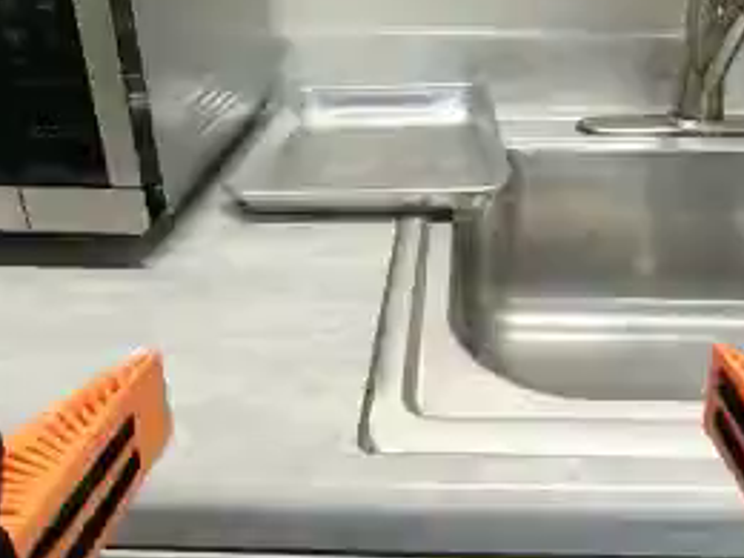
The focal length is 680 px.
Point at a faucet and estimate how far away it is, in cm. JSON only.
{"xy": [725, 4], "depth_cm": 68.1}
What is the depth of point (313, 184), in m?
0.579
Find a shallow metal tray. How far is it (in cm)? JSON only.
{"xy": [413, 147], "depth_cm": 69.6}
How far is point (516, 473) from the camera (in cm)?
32.3
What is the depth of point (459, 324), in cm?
44.6
